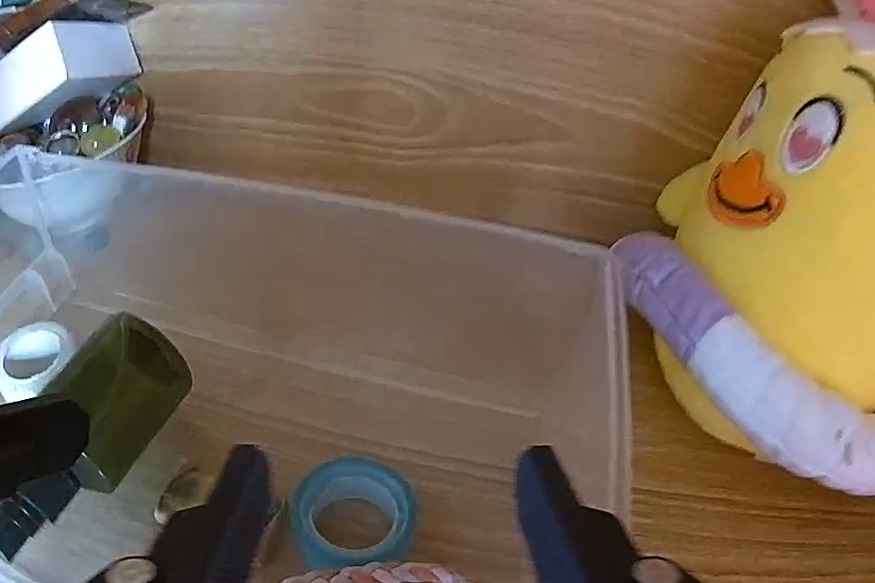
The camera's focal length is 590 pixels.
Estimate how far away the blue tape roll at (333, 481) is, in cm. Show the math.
Actual size ≈ 3.9 cm
Edges: (290, 518), (415, 503)
Size in pixels = √((415 - 290)² + (518 - 503)²) = 126 px
Distance from the camera = focal length · actual size / size in pixels = 590 · 3.9 / 126 = 18.3 cm
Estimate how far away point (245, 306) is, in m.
0.244
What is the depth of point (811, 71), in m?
0.148
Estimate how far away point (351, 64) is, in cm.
28.1
